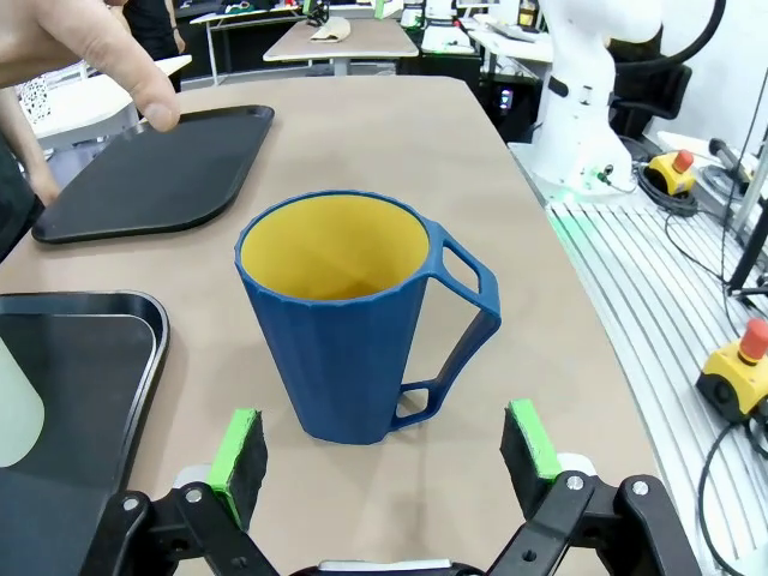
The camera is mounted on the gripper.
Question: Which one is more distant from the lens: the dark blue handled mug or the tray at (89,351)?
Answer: The tray.

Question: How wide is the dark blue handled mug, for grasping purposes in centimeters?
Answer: 9.4 cm.

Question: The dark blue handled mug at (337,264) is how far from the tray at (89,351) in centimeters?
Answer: 20.7 cm.

